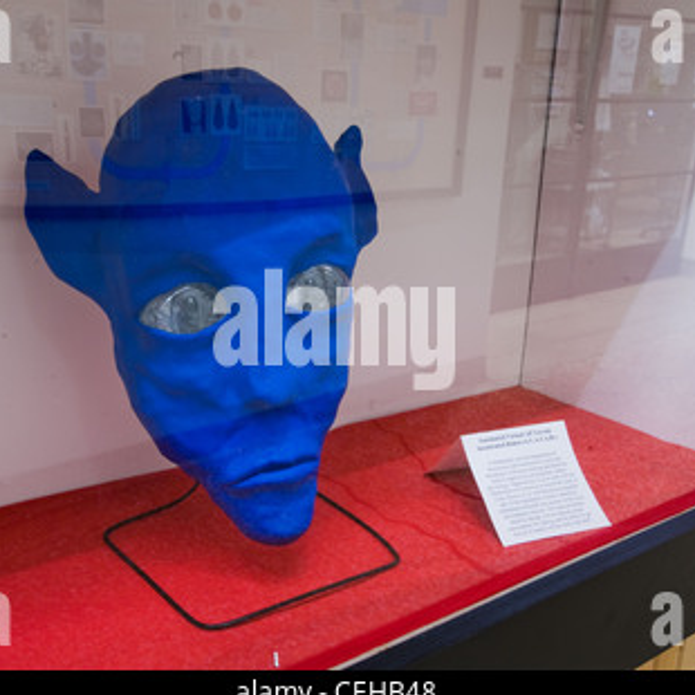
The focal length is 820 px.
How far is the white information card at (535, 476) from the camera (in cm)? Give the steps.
Endpoints: (512, 427), (556, 537)
Actual size ≈ 14.8 cm
Apparent size = sqrt((556 - 512)^2 + (537 - 427)^2) = 118 px
Depth = focal length * actual size / apparent size = 820 * 14.8 / 118 = 102.8 cm
